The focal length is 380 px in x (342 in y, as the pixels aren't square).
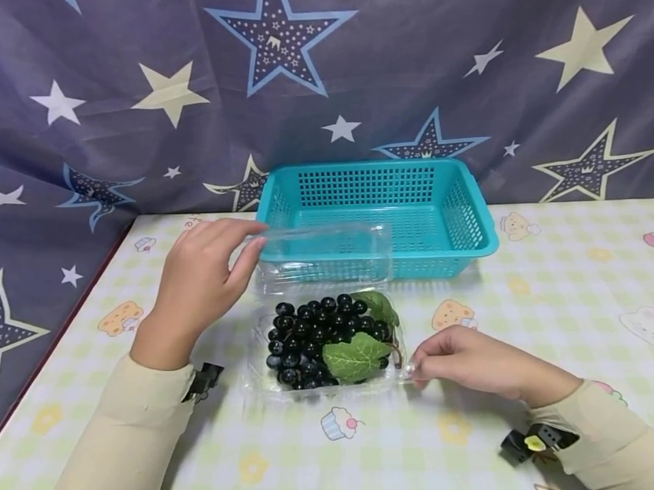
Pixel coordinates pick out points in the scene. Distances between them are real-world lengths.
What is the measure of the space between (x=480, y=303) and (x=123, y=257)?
63.9cm

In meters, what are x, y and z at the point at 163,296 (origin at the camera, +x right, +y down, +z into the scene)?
(-0.164, 0.057, 0.382)

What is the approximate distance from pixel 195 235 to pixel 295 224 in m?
0.372

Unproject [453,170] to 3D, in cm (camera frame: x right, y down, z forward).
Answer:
(22.8, -15.1, 69.0)

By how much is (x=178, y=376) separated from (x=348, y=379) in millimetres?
201

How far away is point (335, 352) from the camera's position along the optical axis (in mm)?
451

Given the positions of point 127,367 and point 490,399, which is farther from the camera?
point 490,399

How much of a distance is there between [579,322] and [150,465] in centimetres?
56.9

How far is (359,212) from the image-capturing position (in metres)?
0.753

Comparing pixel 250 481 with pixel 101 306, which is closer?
pixel 250 481

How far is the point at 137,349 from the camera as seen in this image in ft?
1.209

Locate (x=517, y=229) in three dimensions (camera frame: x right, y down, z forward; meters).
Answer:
(0.343, -0.032, 0.690)

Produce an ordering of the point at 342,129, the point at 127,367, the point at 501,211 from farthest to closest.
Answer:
the point at 501,211
the point at 342,129
the point at 127,367

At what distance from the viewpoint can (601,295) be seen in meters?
0.575

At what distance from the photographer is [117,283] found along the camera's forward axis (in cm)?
68.3

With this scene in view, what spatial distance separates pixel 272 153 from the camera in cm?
65.8

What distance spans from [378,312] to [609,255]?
0.409m

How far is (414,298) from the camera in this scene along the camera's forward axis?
592 millimetres

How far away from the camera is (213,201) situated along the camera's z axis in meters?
0.789

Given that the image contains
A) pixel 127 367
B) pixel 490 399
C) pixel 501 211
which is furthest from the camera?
pixel 501 211

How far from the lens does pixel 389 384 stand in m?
0.496

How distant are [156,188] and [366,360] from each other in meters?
0.534
